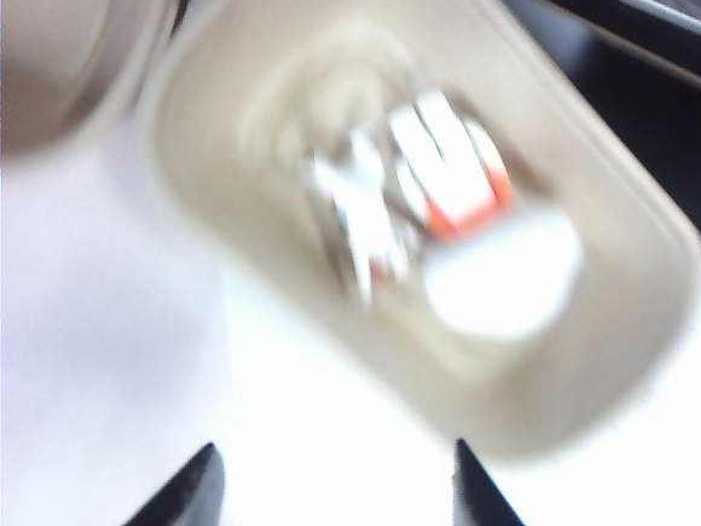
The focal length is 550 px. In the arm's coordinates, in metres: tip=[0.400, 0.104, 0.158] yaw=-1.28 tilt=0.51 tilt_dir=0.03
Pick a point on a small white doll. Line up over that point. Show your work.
Small white doll: pixel (358, 218)
Going straight down, the gripper lands at: (333, 336)
Gap right in the picture ≈ 0.009 m
Gap up in the picture ≈ 0.037 m
Picture right, in the arm's axes = (cos(yaw), sin(yaw)) = (cos(-1.28), sin(-1.28)) = (0.287, -0.958)
Picture up, in the arm's axes = (-sin(yaw), cos(yaw)) = (0.958, 0.287)
Move = gap right × picture right + gap up × picture up = 0.009 × (0.287, -0.958) + 0.037 × (0.958, 0.287) = (0.038, 0.002) m
Goal = tip + move = (0.400, 0.104) + (0.038, 0.002) = (0.438, 0.106) m
Distance to move = √(0.038² + 0.002²) = 0.038 m
Lined up before the move (within 0.02 m)? 0.038 ≥ 0.02, so no
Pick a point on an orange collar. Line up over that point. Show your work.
Orange collar: pixel (464, 221)
Going straight down, the gripper lands at: (333, 336)
Gap right in the picture ≈ 0.047 m
Gap up in the picture ≈ 0.036 m
Picture right, in the arm's axes = (cos(yaw), sin(yaw)) = (cos(-1.28), sin(-1.28)) = (0.287, -0.958)
Picture up, in the arm's axes = (-sin(yaw), cos(yaw)) = (0.958, 0.287)
Move = gap right × picture right + gap up × picture up = 0.047 × (0.287, -0.958) + 0.036 × (0.958, 0.287) = (0.048, -0.035) m
Goal = tip + move = (0.400, 0.104) + (0.048, -0.035) = (0.448, 0.069) m
Distance to move = √(0.048² + (-0.035)²) = 0.059 m
Lined up before the move (within 0.02 m)? 0.059 ≥ 0.02, so no
